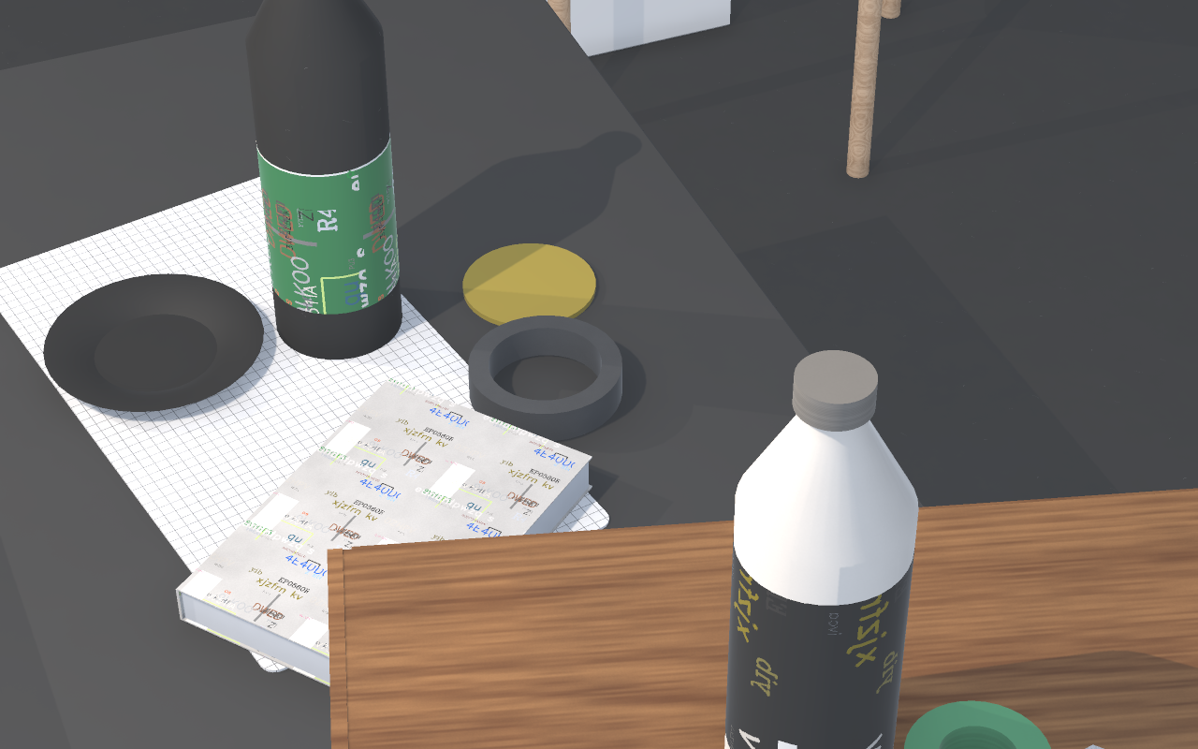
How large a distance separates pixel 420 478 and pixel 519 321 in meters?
0.17

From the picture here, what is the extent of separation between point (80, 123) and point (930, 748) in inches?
44.94

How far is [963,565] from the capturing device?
3.677 ft

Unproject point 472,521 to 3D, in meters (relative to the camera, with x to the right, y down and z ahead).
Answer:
(-0.079, 0.092, 1.575)

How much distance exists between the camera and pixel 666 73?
3.36 metres

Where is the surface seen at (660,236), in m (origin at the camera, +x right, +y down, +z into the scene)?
(0.045, -0.101, 1.848)

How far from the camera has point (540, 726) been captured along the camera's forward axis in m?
1.05

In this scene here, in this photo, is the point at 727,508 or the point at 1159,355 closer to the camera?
the point at 727,508

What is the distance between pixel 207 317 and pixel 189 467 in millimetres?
148

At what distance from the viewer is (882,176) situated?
10.419 ft

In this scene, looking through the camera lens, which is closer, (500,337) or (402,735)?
(402,735)

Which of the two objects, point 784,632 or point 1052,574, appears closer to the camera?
point 784,632

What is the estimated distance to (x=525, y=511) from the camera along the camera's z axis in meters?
1.58

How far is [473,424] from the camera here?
164.6 cm

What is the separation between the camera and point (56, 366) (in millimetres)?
1713

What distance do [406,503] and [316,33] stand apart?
299 mm

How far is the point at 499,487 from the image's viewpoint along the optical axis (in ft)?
5.25
